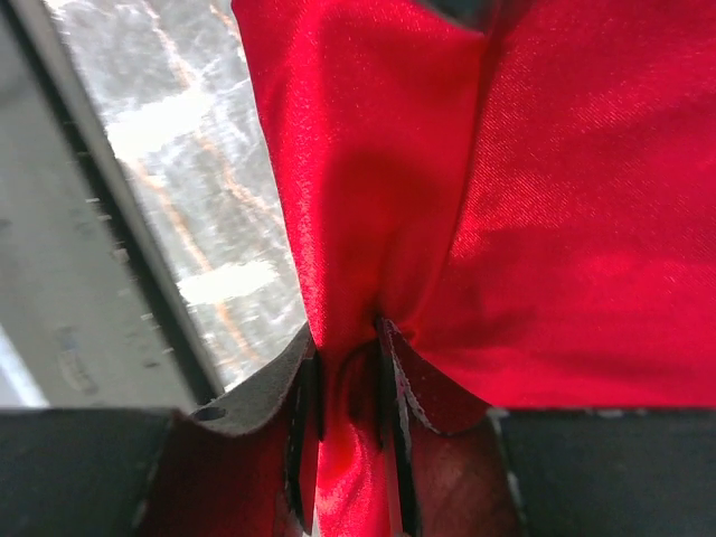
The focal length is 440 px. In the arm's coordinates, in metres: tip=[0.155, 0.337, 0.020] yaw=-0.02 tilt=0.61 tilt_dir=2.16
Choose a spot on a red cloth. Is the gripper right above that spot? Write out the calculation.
Red cloth: pixel (500, 192)
Spot straight below the gripper: (361, 316)
Gap right in the picture ≈ 0.043 m
Gap up in the picture ≈ 0.048 m
Picture right, in the arm's axes = (cos(yaw), sin(yaw)) = (cos(-0.02), sin(-0.02)) = (1.000, -0.020)
Picture up, in the arm's axes = (-sin(yaw), cos(yaw)) = (0.020, 1.000)
Move = gap right · picture right + gap up · picture up = 0.043 · (1.000, -0.020) + 0.048 · (0.020, 1.000) = (0.044, 0.047) m
Target = tip + move = (0.155, 0.337) + (0.044, 0.047) = (0.199, 0.384) m
Length of the move = √(0.044² + 0.047²) = 0.064 m
Lined up (within 0.02 m)? 0.064 ≥ 0.02, so no
